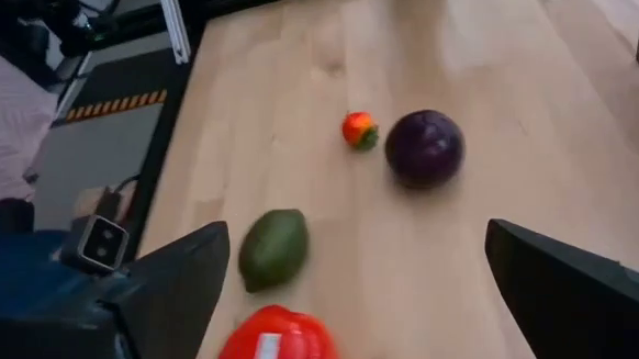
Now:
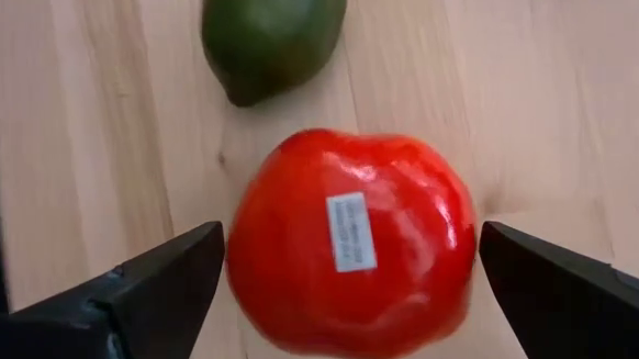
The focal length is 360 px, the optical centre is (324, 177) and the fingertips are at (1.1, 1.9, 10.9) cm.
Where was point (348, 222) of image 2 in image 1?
[270, 346]
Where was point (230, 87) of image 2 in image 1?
[246, 285]
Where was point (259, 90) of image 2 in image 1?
[258, 287]
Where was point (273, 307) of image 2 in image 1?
out of view
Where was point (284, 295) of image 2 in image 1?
out of view
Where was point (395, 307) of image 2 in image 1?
out of view
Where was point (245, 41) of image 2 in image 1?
[252, 265]
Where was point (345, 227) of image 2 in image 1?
[268, 348]
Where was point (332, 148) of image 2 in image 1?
[277, 314]
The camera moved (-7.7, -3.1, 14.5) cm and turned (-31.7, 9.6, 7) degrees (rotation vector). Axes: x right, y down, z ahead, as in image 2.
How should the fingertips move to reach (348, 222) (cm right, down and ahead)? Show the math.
Match in image 1: (270, 346)
Lens distortion: small
Corrected for the turn = (270, 346) rotated by (31.7, -9.6, -7) degrees = (221, 146)
Shift in x = 221 - 348 = -127 px
Pixels from centre = 221 - 324 = -103 px
Depth = (focal length * move right - pixels from centre * move ahead) / shift = (360 * (-7.7) - (-103) * 14.5) / (-127) = (-2772 - (-1493.5)) / (-127) = -1278.5 / (-127) = 10.1 cm
Right of the camera = (x - centre x) * depth / focal length = (348 - 324) * 10.1 / 360 = 0.7 cm
Down from the camera = (y - centre y) * depth / focal length = (222 - 177) * 10.1 / 360 = 1.3 cm
From the fingertips = (right, down, depth) - fingertips = (0.7, 1.3, 10.1) - (1.1, 1.9, 10.9) = (-0.4, -0.6, -0.8) cm
Between the fingers? yes
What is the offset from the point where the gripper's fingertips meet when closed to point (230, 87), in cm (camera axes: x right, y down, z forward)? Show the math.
Match in image 1: (246, 285)
Lens distortion: small
Corrected for the turn = (246, 285) rotated by (31.7, -9.6, -7) degrees = (182, 94)
Shift in x = 182 - 230 = -48 px
Pixels from centre = 182 - 324 = -142 px
Depth = (focal length * move right - pixels from centre * move ahead) / shift = (360 * (-7.7) - (-142) * 14.5) / (-48) = (-2772 - (-2059)) / (-48) = -713 / (-48) = 14.9 cm
Right of the camera = (x - centre x) * depth / focal length = (230 - 324) * 14.9 / 360 = -3.9 cm
Down from the camera = (y - centre y) * depth / focal length = (87 - 177) * 14.9 / 360 = -3.7 cm
From the fingertips = (right, down, depth) - fingertips = (-3.9, -3.7, 14.9) - (1.1, 1.9, 10.9) = (-5.0, -5.6, 4.0) cm
Between the fingers? no
